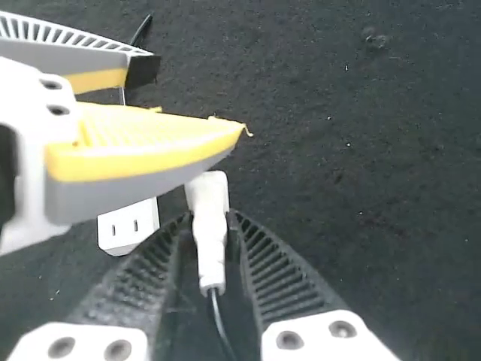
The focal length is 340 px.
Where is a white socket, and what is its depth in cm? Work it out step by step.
Location: (128, 224)
Opposite edges: (98, 239), (158, 219)
Apparent size = √((158 - 98)² + (239 - 219)²) = 63 px
Real size ≈ 3.2 cm
Depth = focal length · real size / apparent size = 340 · 3.2 / 63 = 17.3 cm
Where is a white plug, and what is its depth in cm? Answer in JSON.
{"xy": [209, 214], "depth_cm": 12.1}
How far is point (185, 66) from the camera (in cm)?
24.9
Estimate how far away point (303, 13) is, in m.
0.267
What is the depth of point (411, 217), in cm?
19.7
